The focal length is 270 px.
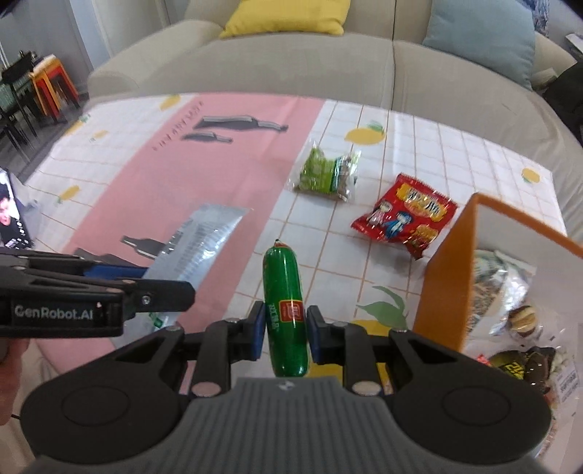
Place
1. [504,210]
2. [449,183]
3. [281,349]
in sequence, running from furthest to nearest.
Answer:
[449,183], [504,210], [281,349]

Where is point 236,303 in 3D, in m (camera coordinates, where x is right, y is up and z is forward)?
(-0.050, -0.055, 0.258)

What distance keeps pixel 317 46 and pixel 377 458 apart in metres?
0.827

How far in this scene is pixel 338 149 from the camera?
1.219 feet

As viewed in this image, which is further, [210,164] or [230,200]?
[210,164]

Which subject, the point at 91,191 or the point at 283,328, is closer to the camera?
the point at 283,328

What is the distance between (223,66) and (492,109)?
0.681 metres

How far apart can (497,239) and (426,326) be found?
101mm

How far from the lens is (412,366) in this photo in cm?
6.2

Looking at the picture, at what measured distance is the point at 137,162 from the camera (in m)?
0.400

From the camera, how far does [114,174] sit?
0.389 meters

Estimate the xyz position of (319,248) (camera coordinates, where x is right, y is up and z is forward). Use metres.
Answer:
(0.033, -0.003, 0.285)

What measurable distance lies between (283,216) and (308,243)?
46 mm

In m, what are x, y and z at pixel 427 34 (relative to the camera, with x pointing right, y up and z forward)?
(0.494, 0.747, 0.649)

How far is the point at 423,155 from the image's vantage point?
36.0 cm

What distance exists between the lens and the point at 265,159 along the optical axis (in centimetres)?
36.8

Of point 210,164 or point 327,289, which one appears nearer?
point 327,289

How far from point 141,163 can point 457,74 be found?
31.41 inches

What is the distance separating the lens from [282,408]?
4.8 centimetres

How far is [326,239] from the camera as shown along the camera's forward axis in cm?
29.1

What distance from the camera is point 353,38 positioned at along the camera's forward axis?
668mm

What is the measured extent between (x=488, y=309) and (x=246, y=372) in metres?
0.214

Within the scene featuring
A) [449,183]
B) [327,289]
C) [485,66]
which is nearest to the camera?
[327,289]
